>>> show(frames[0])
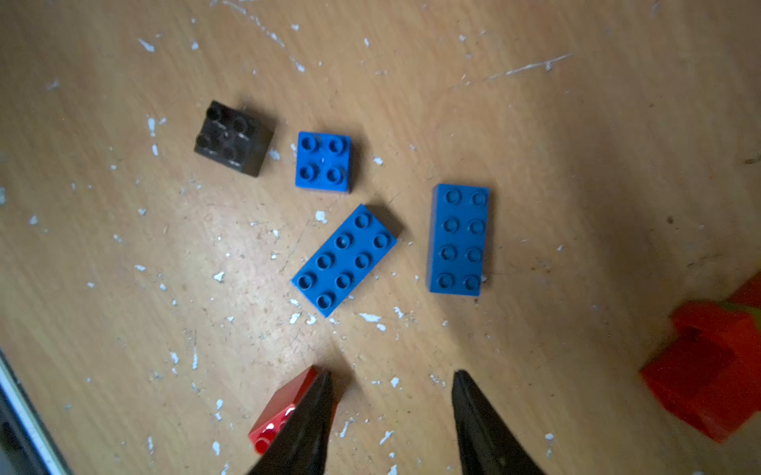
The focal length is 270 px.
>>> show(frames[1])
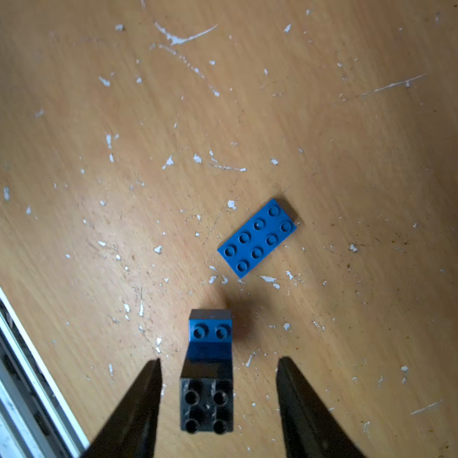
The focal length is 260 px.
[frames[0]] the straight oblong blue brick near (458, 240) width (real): 3.4 cm
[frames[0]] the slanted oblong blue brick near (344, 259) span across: 3.1 cm
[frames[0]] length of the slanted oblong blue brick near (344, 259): 6.3 cm
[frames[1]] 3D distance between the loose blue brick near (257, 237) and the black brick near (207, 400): 11.7 cm
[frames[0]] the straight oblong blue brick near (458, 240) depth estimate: 16.3 cm
